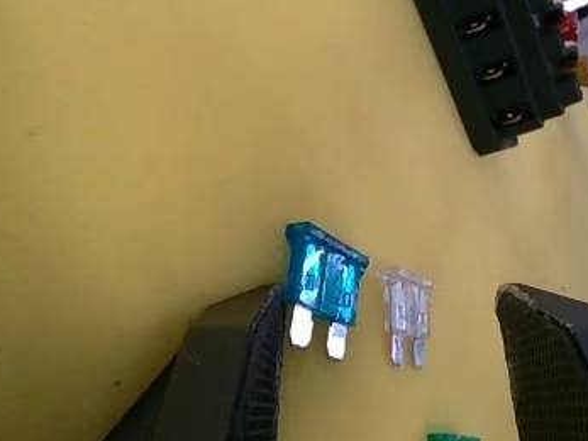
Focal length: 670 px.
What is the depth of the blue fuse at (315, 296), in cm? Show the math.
Actual size ≈ 2.0 cm
Edges: (305, 346), (329, 234)
Size in the image = √((329 - 305)² + (346 - 234)²) = 115 px
Depth = focal length × actual size / size in the image = 670 × 2.0 / 115 = 11.7 cm
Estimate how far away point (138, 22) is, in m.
0.099
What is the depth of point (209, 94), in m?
0.109
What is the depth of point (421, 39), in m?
0.224
